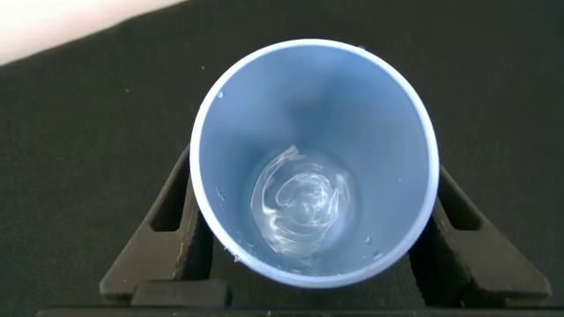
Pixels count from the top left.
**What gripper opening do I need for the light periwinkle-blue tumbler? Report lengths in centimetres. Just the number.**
6.7

